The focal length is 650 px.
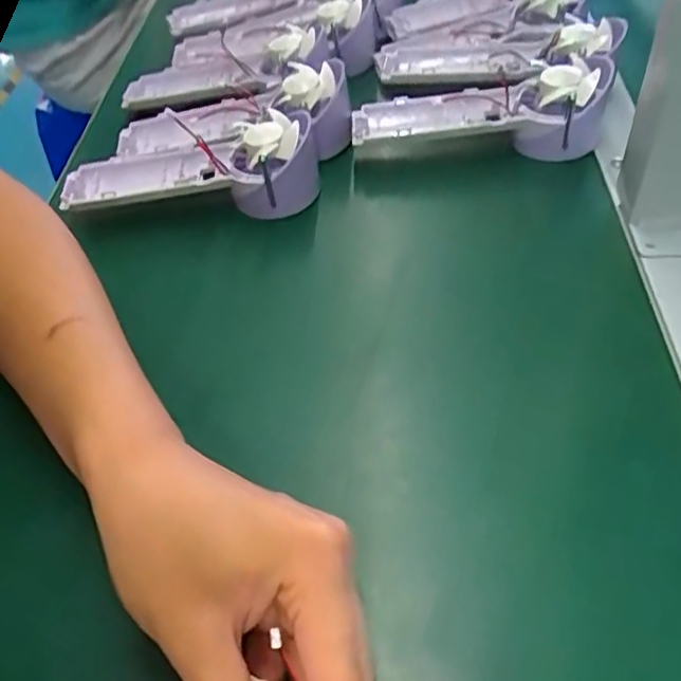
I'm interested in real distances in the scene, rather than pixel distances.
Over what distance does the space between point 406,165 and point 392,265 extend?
0.366ft

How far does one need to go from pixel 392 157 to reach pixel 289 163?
0.09m

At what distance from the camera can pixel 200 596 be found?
0.714 ft

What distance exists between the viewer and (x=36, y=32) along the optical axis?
2.926 ft

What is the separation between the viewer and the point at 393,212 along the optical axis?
0.53 meters

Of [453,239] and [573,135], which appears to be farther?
[453,239]

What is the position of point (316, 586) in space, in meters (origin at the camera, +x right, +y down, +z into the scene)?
(-0.008, 0.079, 0.210)

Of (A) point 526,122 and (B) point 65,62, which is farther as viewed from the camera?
(B) point 65,62

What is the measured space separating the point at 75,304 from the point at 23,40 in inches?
30.78

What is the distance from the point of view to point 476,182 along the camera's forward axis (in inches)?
18.57

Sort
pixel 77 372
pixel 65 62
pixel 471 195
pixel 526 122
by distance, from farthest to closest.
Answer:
pixel 65 62 → pixel 471 195 → pixel 526 122 → pixel 77 372

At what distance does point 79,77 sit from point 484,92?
74.2cm

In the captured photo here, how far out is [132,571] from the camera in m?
0.22

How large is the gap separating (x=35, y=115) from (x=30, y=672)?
1029mm

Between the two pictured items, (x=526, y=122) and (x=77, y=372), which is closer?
(x=77, y=372)

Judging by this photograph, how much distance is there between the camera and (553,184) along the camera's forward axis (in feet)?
1.46

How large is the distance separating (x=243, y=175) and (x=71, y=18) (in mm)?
633

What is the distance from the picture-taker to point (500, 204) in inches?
19.11

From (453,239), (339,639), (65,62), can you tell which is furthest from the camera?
(65,62)

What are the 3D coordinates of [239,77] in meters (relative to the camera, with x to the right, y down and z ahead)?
(-0.079, -0.206, 0.513)

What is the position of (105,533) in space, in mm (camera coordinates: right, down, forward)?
(-85, 70, 236)

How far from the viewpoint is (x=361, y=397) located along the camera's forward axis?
671mm

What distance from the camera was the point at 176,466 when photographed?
0.796 feet
